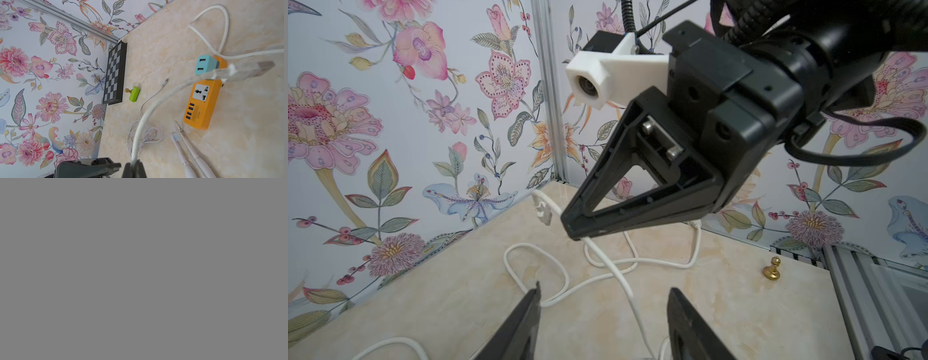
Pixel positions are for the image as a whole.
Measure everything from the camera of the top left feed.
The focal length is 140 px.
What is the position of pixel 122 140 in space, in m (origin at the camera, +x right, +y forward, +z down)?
(-0.090, 0.606, 0.215)

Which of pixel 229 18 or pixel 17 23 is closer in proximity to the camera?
pixel 229 18

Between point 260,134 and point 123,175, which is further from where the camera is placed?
point 260,134

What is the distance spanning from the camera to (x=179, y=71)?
1.434 ft

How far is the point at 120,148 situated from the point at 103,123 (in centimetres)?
30.8

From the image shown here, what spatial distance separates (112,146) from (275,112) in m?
0.603

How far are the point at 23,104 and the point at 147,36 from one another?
657mm

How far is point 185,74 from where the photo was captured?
0.417 metres

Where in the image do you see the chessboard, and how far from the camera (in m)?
(114, 74), 0.736 m

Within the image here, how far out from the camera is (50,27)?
2.330ft

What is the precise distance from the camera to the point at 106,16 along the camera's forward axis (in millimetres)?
714

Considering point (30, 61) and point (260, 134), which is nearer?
point (260, 134)

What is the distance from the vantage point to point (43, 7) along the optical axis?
67.1 cm

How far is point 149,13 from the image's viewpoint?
0.656 m

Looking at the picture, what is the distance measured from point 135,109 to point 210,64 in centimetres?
35.7

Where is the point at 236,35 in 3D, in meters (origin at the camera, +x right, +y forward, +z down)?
(0.214, 0.328, -0.112)

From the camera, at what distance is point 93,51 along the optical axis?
85.1 cm

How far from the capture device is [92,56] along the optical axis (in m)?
0.845

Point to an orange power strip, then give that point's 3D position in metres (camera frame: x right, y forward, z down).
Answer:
(202,105), at (0.137, 0.320, 0.036)
